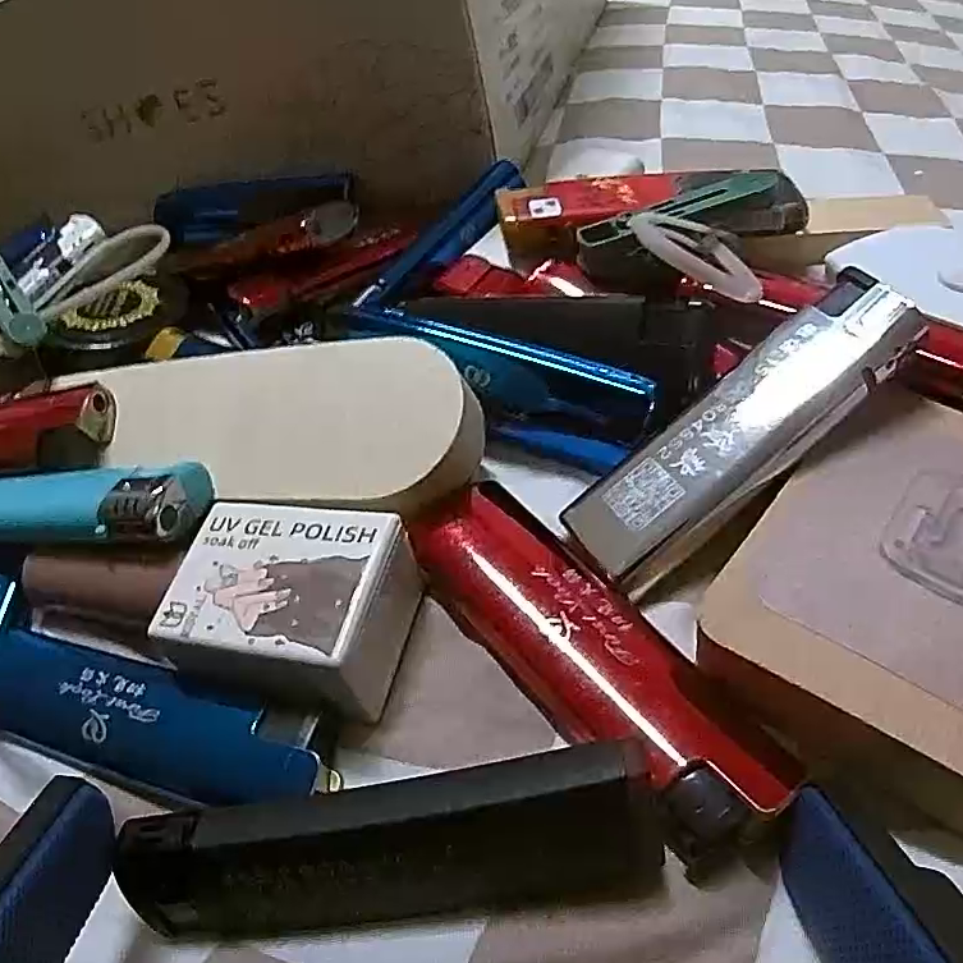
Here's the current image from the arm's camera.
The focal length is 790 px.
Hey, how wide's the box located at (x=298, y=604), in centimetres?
4.2 cm
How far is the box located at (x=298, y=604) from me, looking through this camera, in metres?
0.124 m
